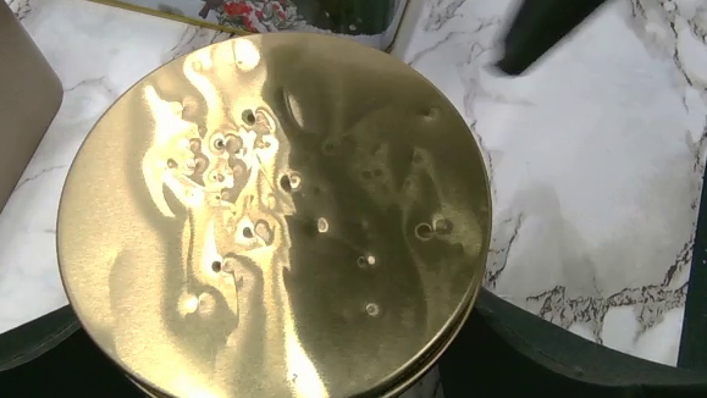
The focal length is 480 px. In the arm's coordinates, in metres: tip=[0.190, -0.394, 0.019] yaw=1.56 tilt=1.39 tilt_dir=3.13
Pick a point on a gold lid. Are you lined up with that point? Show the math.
Gold lid: at (274, 210)
Going straight down, the gripper lands at: (299, 273)
Gap right in the image ≈ 0.000 m
Gap up in the image ≈ -0.014 m (measured parallel to the ground, though from here the point appears above the landing spot)
Image right, in the arm's axes = (cos(yaw), sin(yaw)) = (cos(1.56), sin(1.56)) = (0.011, 1.000)
Image up, in the arm's axes = (-sin(yaw), cos(yaw)) = (-1.000, 0.011)
Move = gap right * image right + gap up * image up = 0.000 * (0.011, 1.000) + (-0.014) * (-1.000, 0.011) = (0.014, 0.000) m
Goal = tip + move = (0.190, -0.394) + (0.014, 0.000) = (0.204, -0.394) m
Length of the move = sqrt(0.014^2 + 0.000^2) = 0.014 m
Lined up (within 0.02 m)? 0.014 < 0.02, so yes
